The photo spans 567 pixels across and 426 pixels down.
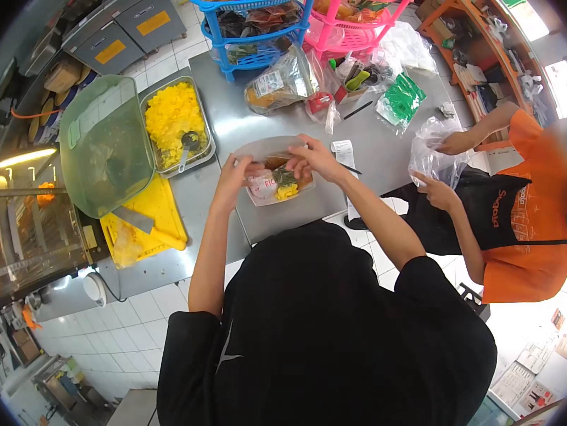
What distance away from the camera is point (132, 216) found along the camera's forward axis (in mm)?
614

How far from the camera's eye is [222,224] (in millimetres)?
433

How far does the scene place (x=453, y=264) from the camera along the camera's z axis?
172.6 cm

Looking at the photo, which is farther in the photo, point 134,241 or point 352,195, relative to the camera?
point 134,241

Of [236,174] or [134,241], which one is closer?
[236,174]

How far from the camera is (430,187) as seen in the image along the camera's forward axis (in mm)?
532

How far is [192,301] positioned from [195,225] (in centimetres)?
29.5

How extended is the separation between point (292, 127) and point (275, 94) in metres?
0.131

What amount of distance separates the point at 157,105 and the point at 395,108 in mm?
805

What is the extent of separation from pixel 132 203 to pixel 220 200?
1.381 feet

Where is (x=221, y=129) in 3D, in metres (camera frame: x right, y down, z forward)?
(-0.197, -0.268, 0.645)

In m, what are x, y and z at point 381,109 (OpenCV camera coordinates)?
(0.331, -0.351, 0.624)

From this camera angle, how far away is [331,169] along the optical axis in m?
0.455

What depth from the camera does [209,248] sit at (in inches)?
16.41

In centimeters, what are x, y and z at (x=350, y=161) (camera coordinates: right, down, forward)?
(20.7, -15.9, 63.9)

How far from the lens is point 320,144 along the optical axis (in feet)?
1.595

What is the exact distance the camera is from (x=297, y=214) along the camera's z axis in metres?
0.764

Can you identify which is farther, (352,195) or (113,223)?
(113,223)

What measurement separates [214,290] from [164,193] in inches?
15.14

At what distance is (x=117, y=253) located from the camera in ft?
1.818

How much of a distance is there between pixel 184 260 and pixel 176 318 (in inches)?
11.93
